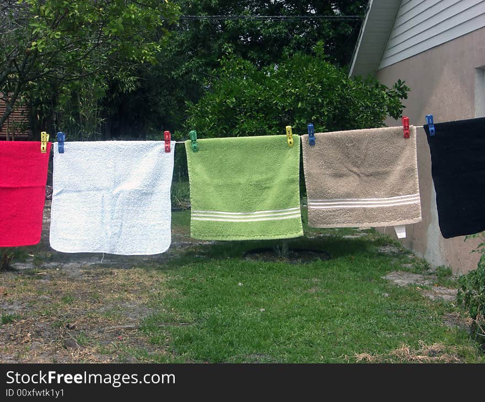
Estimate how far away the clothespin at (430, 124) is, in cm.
462.5
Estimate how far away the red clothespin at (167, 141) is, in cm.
539.8
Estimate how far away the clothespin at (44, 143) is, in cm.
532.0
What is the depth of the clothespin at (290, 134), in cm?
549.6
